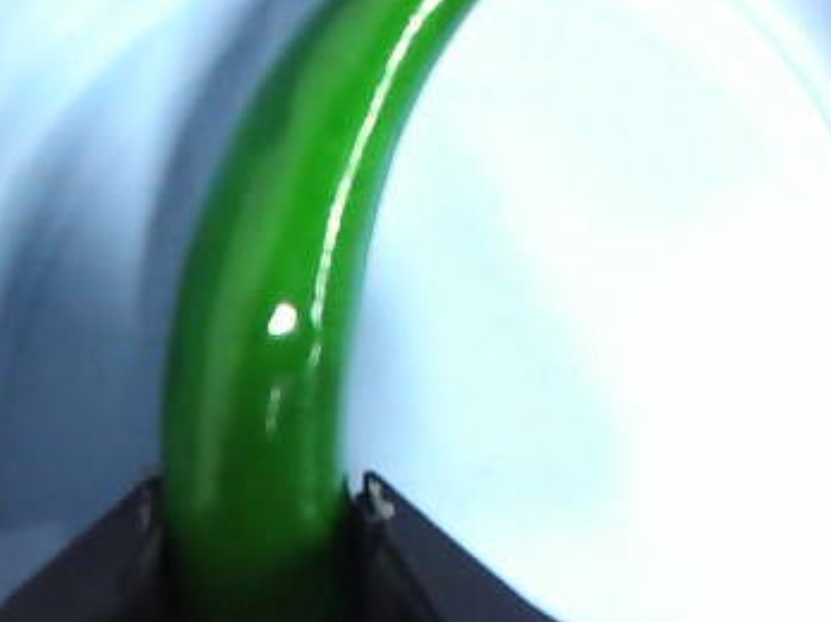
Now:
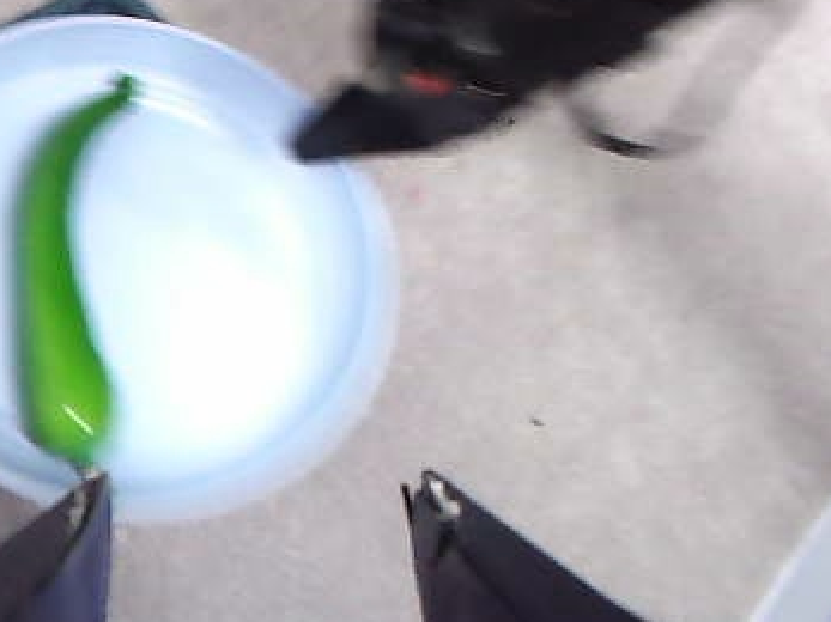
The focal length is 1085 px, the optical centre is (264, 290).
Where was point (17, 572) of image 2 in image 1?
on the gripper
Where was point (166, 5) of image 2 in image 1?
out of view
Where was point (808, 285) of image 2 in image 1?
out of view
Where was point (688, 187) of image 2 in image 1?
out of view
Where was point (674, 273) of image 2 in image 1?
out of view
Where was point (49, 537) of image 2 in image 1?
on the gripper
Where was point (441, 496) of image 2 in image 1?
on the gripper
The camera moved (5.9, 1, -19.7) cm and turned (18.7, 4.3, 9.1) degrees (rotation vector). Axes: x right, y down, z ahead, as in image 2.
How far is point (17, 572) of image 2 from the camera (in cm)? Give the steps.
In image 1: it moves with the camera, so can't triangulate
Depth by eye ≈ 10.2 cm
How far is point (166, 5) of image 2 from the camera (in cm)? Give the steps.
In image 1: out of view, so can't triangulate
Depth by eye ≈ 57.3 cm
